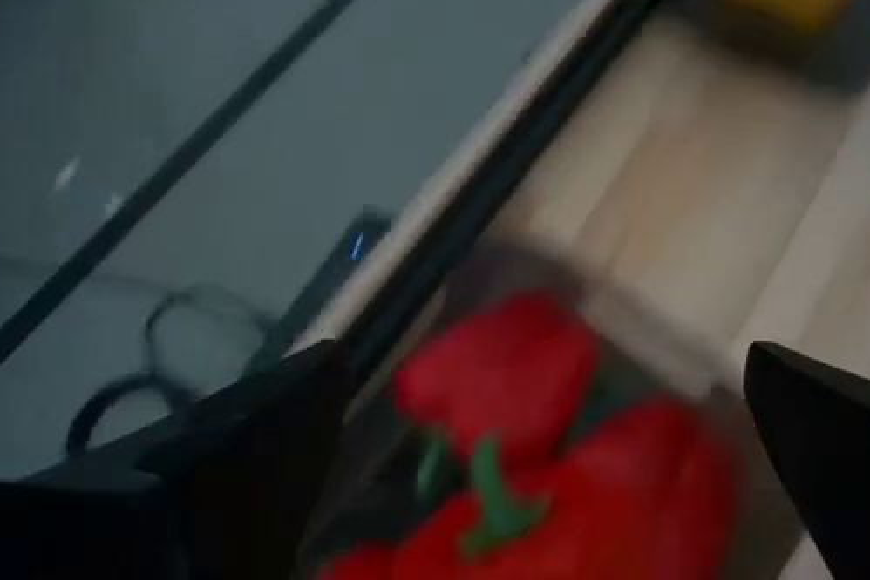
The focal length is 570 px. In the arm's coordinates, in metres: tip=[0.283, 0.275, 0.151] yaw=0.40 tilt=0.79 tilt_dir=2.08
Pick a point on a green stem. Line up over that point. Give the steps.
Green stem: at (511, 516)
Spot straight below the gripper: (568, 438)
Error right in the image: about -0.014 m
Error up in the image: about -0.025 m
Image right, in the arm's axes = (cos(yaw), sin(yaw)) = (cos(0.40), sin(0.40)) = (0.921, 0.389)
Image up, in the arm's axes = (-sin(yaw), cos(yaw)) = (-0.389, 0.921)
Move = error right * image right + error up * image up = -0.014 * (0.921, 0.389) + (-0.025) * (-0.389, 0.921) = (-0.003, -0.028) m
Goal = tip + move = (0.283, 0.275) + (-0.003, -0.028) = (0.280, 0.247) m
Length of the move = sqrt((-0.003)^2 + (-0.028)^2) = 0.028 m
Lined up before moving (within 0.02 m)? 0.028 >= 0.02, so no
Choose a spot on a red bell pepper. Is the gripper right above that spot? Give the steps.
Red bell pepper: at (496, 380)
Spot straight below the gripper: (568, 438)
Error right in the image: about -0.023 m
Error up in the image: about 0.018 m
Image right, in the arm's axes = (cos(yaw), sin(yaw)) = (cos(0.40), sin(0.40)) = (0.921, 0.389)
Image up, in the arm's axes = (-sin(yaw), cos(yaw)) = (-0.389, 0.921)
Move = error right * image right + error up * image up = -0.023 * (0.921, 0.389) + 0.018 * (-0.389, 0.921) = (-0.028, 0.008) m
Goal = tip + move = (0.283, 0.275) + (-0.028, 0.008) = (0.255, 0.283) m
Length of the move = sqrt((-0.028)^2 + 0.008^2) = 0.029 m
Lined up (within 0.02 m)? 0.029 >= 0.02, so no
